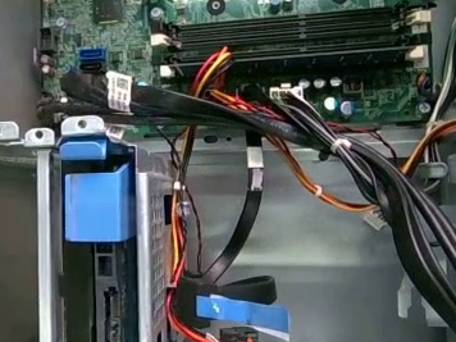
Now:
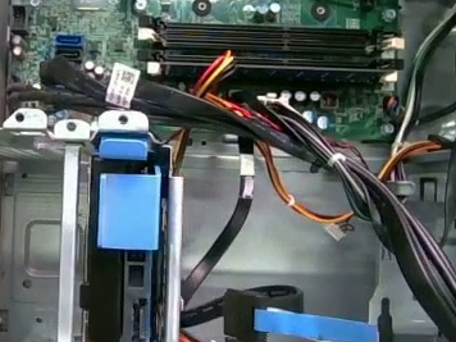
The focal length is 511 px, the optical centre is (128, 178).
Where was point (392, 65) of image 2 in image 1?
[418, 41]
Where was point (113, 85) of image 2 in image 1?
[111, 92]
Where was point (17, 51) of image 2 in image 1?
[45, 69]
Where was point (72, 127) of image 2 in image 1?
[39, 135]
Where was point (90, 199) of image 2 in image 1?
[61, 197]
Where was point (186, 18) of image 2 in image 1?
[201, 19]
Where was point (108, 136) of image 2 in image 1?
[69, 140]
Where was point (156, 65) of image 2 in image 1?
[167, 68]
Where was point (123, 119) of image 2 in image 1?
[82, 124]
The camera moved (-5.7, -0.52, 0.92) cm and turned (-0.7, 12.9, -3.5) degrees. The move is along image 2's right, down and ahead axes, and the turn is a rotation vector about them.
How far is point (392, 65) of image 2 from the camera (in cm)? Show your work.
In image 1: (418, 41)
Lens distortion: small
With the camera's turn undone = (418, 41) rotated by (0.7, -12.9, 3.5) degrees = (289, 61)
Disparity in x = 289 - 392 = -103 px
Pixels from centre = 289 - 128 = 161 px
Depth = (focal length × move right - pixels from centre × move ahead) / disparity = (511 × (-5.7) - 161 × 0.92) / (-103) = (-2912.7 - 148.12) / (-103) = -3060.82 / (-103) = 29.7 cm
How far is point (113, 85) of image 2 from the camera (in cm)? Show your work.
In image 1: (111, 92)
Lens distortion: small
With the camera's turn undone = (111, 92) rotated by (0.7, -12.9, 3.5) degrees = (-1, 78)
Disparity in x = -1 - 113 = -114 px
Pixels from centre = -1 - 128 = -129 px
Depth = (focal length × move right - pixels from centre × move ahead) / disparity = (511 × (-5.7) - (-129) × 0.92) / (-114) = (-2912.7 - (-118.68)) / (-114) = -2794.02 / (-114) = 24.5 cm
